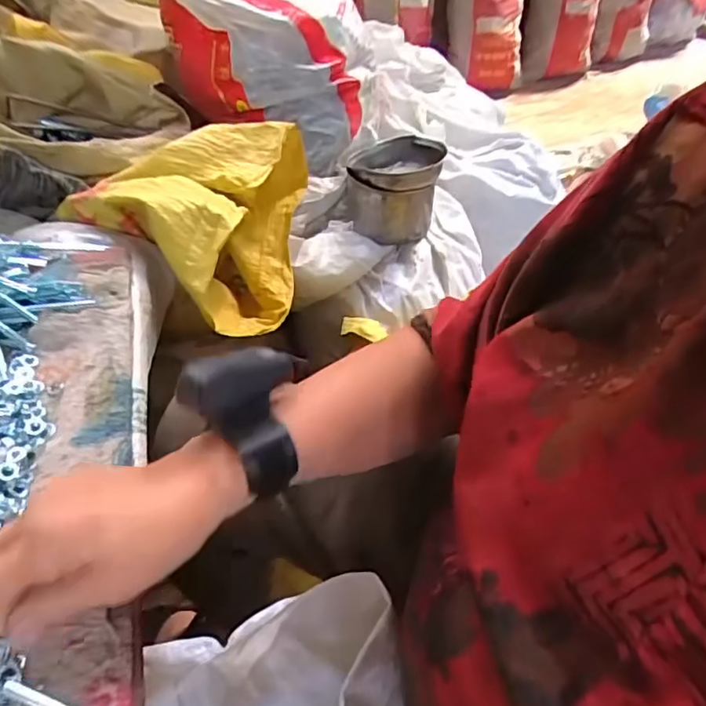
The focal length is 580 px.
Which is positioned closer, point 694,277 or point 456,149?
point 694,277

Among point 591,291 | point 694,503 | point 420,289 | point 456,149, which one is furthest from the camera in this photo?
point 456,149

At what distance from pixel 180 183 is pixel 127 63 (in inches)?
15.78

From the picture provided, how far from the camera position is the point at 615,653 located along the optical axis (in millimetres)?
227

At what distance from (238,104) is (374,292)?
0.360 metres

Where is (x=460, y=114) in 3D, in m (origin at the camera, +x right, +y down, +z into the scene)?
(0.246, -0.548, 1.329)

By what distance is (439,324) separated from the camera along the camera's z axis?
0.384 metres

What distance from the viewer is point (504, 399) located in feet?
0.910

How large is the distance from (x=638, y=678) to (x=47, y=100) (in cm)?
86.9

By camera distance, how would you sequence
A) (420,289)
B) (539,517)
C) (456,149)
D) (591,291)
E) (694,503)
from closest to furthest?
1. (694,503)
2. (539,517)
3. (591,291)
4. (420,289)
5. (456,149)

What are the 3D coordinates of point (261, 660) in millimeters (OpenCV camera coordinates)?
(-59, 200, 374)

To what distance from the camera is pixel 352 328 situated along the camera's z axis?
0.771m

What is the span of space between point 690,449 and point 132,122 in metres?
0.798

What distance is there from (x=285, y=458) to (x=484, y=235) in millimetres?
1041

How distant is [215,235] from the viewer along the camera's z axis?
58.2 centimetres

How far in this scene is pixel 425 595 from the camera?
14.24 inches

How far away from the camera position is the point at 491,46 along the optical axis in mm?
2318

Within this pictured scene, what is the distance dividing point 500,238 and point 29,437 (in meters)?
1.101

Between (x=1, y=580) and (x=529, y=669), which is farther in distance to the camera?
(x=1, y=580)

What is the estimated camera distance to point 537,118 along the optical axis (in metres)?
2.283

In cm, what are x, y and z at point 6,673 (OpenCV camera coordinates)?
(-19.1, 17.7, 31.9)

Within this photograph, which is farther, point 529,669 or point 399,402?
point 399,402

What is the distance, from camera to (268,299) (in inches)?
28.03
